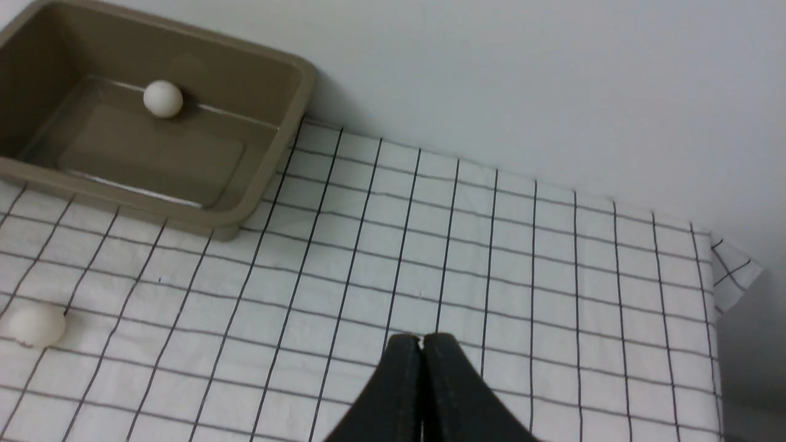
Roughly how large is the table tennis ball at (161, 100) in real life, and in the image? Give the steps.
True size ≈ 4.0 cm
Opposite edges: (150, 111), (176, 86)
Size in pixels = √((176 - 150)² + (111 - 86)²) = 36 px
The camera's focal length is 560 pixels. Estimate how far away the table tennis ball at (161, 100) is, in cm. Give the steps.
Distance from the camera = focal length · true size / size in pixels = 560 · 4.0 / 36 = 62.2 cm
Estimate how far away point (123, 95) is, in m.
0.645
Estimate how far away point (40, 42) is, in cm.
58.6
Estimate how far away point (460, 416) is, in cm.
8.2
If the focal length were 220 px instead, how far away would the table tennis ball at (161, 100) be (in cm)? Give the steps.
Distance from the camera = focal length · true size / size in pixels = 220 · 4.0 / 36 = 24.4 cm
